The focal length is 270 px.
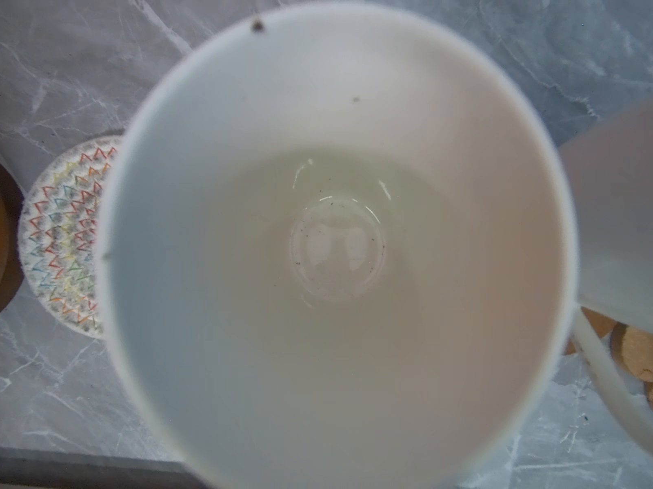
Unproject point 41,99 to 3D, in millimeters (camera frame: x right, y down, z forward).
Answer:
(-166, -80, 167)

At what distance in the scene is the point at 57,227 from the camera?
16.0cm

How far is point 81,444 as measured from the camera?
0.550ft

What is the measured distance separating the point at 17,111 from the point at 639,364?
1.280ft

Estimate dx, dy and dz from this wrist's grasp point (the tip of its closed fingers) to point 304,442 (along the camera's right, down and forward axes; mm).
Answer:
(-8, -10, -38)

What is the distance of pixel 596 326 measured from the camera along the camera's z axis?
15.0 cm

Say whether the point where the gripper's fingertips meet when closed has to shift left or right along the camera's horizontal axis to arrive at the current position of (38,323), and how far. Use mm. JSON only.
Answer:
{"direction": "left", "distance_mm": 169}

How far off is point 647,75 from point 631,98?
0.055 feet

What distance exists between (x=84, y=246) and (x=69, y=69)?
9.9 cm

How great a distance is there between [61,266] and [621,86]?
34.6 cm

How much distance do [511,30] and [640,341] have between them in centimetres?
19.1

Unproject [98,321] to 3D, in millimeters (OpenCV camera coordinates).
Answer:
(-126, 40, 160)

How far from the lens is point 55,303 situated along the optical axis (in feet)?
0.523

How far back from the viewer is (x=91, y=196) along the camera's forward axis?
0.524 ft

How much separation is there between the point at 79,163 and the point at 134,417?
0.455 ft

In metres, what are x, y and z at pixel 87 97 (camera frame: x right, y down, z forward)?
(-0.140, -0.081, 0.166)

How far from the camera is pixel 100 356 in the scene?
16.7cm

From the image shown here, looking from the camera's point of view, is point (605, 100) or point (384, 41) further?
point (605, 100)

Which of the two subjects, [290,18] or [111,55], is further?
[111,55]

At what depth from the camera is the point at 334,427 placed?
6.2 cm

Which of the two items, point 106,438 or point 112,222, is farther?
point 106,438

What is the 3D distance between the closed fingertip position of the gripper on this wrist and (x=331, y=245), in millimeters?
66

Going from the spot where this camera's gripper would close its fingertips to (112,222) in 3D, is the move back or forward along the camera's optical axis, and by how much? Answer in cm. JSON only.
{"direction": "back", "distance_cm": 4.7}

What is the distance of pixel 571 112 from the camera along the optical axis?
16.0cm

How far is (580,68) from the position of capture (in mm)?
160
